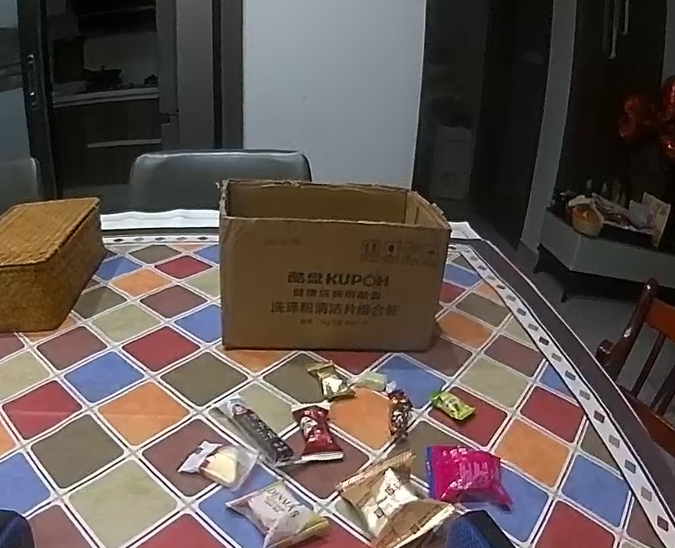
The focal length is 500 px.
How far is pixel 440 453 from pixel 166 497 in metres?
0.228

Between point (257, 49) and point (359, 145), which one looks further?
point (359, 145)

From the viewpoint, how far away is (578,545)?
1.110ft

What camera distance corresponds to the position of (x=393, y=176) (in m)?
1.774

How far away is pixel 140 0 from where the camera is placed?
3.142m

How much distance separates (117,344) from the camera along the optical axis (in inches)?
20.51

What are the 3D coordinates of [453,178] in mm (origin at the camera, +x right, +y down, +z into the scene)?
(928, -774, 3900)

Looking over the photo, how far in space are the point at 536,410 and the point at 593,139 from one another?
8.486ft

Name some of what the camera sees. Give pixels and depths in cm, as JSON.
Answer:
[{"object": "red candy", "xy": [316, 431], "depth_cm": 40.7}, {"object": "open cardboard box", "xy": [328, 274], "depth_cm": 50.7}, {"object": "green candy", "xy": [451, 405], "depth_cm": 47.1}, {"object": "closed wicker basket", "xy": [26, 274], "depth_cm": 49.9}, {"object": "gold packet", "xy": [391, 505], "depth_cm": 32.8}, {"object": "pink packet", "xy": [467, 474], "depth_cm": 37.1}]

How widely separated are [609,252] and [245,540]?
2.621 metres

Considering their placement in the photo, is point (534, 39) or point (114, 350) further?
point (534, 39)

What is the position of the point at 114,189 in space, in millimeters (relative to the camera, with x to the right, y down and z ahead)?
(-1564, -664, 3356)

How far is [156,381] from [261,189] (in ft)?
0.872

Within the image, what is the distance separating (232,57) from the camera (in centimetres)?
152.3

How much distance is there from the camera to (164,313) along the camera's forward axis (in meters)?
0.594

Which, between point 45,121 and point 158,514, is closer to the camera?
point 158,514

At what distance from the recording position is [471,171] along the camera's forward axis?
152.75 inches

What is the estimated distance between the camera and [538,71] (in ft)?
9.213
